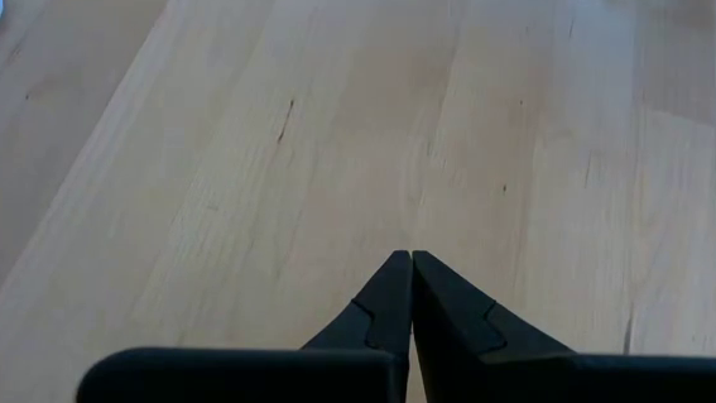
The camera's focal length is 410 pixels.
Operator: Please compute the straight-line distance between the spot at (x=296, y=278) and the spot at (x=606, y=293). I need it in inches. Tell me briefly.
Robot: Looks like 5.1 inches.
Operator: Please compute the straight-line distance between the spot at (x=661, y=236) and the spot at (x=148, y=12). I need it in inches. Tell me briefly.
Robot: Looks like 10.2 inches.
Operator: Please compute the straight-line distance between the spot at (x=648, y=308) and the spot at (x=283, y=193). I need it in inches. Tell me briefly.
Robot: Looks like 6.4 inches.
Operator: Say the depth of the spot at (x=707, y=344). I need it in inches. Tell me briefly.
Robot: Roughly 6.6 inches.
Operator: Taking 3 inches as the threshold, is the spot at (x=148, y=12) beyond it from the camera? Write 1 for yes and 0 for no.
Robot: 1
